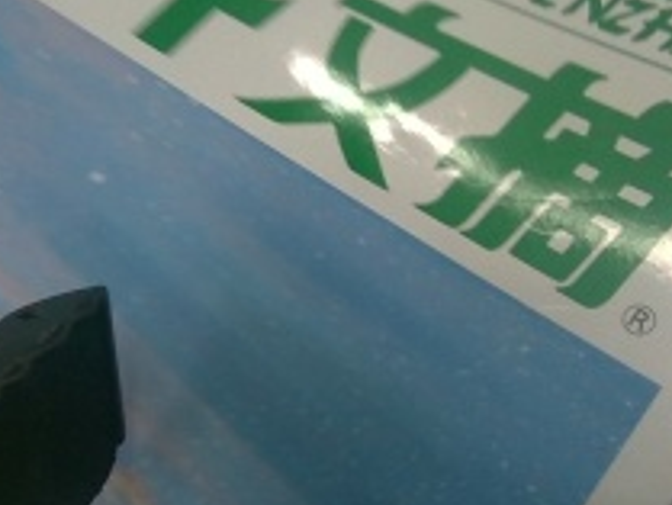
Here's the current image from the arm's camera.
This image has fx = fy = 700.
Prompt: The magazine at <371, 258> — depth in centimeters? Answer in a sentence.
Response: Along the camera's viewing axis, the magazine at <371, 258> is 10.3 cm out.

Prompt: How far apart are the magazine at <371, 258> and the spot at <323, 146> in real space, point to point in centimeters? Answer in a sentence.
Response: A straight line from the magazine at <371, 258> to the spot at <323, 146> would be 2.3 cm long.

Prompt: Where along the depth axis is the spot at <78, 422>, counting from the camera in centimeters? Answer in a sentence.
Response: From the lens, the spot at <78, 422> is about 7.9 cm away.

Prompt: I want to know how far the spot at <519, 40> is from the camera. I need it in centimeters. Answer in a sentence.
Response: From the viewpoint of this photo, the spot at <519, 40> is 11.2 cm away.

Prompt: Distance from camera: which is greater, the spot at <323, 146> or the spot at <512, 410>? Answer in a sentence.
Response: Between the spot at <323, 146> and the spot at <512, 410>, the object deeper in the scene is the spot at <323, 146>.

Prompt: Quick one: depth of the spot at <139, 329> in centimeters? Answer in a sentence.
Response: The spot at <139, 329> appears at a camera distance of 10.7 cm.

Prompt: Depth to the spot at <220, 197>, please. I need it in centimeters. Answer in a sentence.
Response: The range from the camera to the spot at <220, 197> is 11.6 cm.

